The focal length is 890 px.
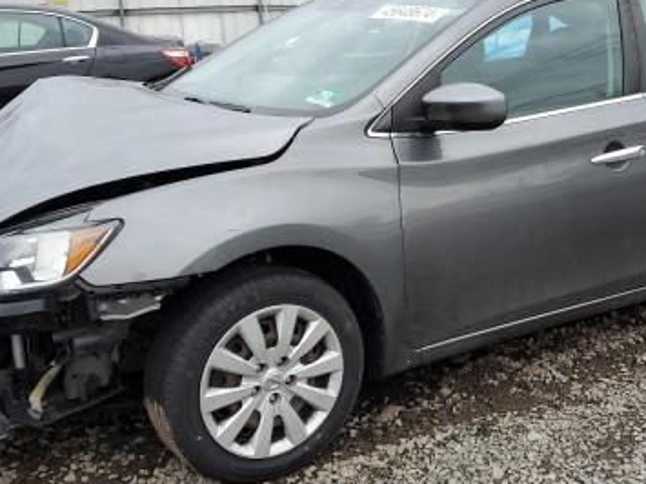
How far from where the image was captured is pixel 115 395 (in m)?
2.88

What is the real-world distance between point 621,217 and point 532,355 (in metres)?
0.76

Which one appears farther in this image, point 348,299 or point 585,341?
point 585,341

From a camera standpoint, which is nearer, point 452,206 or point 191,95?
point 452,206

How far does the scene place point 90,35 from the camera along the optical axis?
8824 mm

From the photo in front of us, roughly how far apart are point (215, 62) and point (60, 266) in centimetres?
173

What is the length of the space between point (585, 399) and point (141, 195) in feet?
6.23

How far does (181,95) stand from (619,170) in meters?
1.81

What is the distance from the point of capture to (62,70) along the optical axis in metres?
8.59

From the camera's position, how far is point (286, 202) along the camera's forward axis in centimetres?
282

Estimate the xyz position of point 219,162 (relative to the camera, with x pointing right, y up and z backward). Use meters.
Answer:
(-0.32, 0.25, -2.82)

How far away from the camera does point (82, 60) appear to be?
342 inches

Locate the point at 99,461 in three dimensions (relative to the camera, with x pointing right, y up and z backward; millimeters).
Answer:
(-756, -745, -3142)

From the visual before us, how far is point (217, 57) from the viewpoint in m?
4.15

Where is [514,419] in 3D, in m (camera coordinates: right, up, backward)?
(0.72, -0.67, -3.33)

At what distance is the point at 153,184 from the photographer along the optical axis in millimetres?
2770

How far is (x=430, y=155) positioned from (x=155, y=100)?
3.61 ft

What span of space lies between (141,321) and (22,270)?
1.20 feet

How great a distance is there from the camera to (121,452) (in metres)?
3.19

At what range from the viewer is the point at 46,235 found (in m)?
2.64
